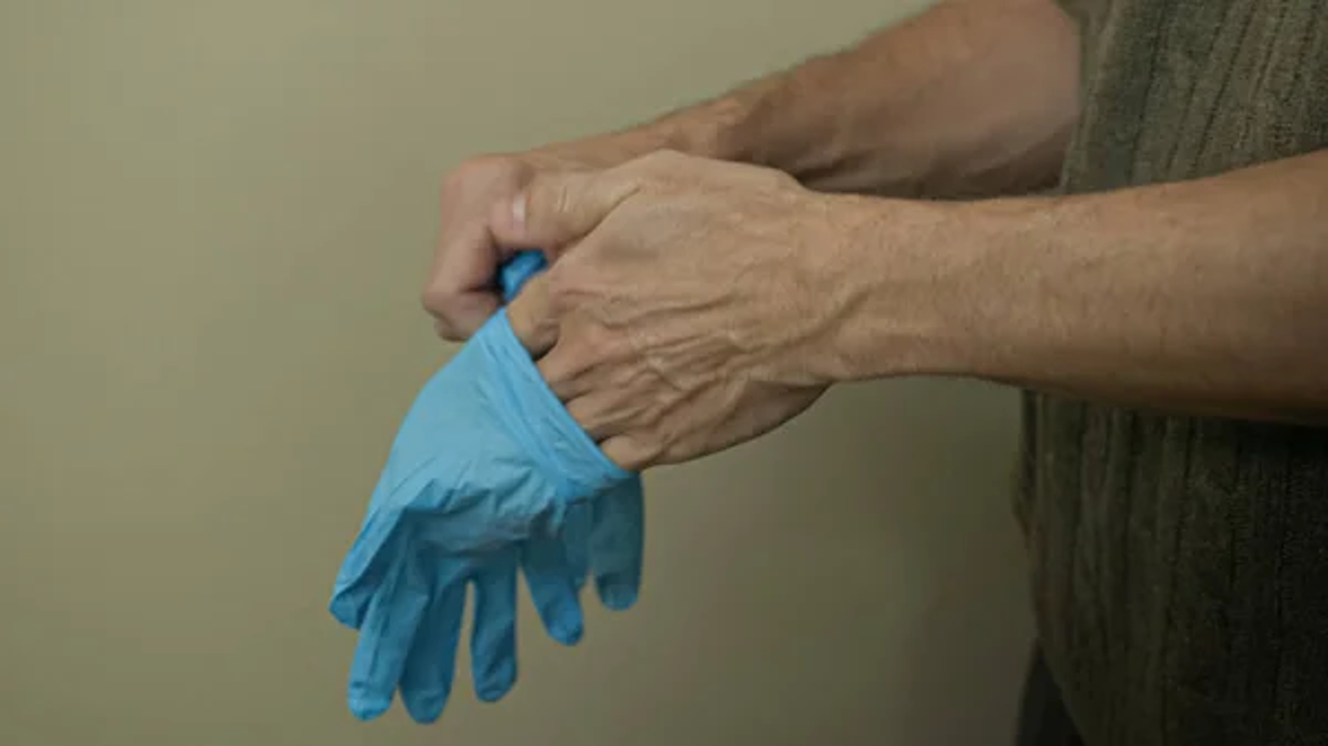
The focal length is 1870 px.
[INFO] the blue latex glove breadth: 112 millimetres
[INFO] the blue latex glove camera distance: 744 millimetres
